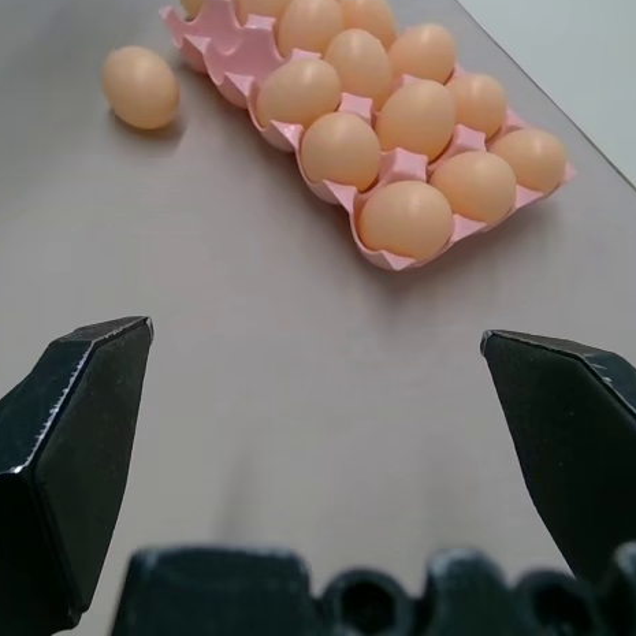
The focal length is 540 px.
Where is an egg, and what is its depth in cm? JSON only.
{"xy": [406, 219], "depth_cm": 23.8}
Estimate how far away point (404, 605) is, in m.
0.055
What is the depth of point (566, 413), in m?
0.076
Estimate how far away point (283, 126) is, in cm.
27.1
